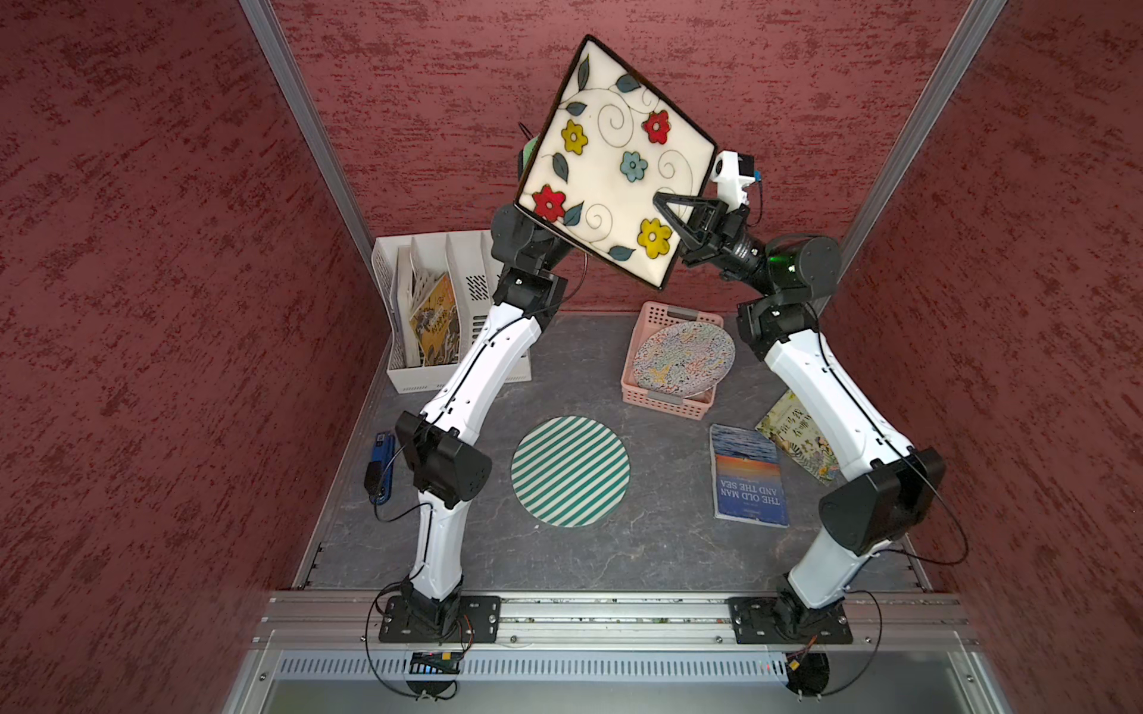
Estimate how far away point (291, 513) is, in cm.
82.7
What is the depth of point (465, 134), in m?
0.876
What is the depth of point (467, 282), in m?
1.141
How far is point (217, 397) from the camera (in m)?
0.658
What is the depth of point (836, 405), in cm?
49.3
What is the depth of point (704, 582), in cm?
79.8
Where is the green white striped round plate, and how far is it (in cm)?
(568, 472), 92.3 cm
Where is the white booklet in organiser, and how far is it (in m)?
(405, 287), 0.947 m
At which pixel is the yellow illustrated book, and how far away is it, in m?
(434, 326), 0.998 m
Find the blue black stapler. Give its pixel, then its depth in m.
(378, 481), 0.851 m
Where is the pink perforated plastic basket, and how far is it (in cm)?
(653, 316), 117.4 cm
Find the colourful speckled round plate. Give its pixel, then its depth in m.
(680, 359), 1.074 m
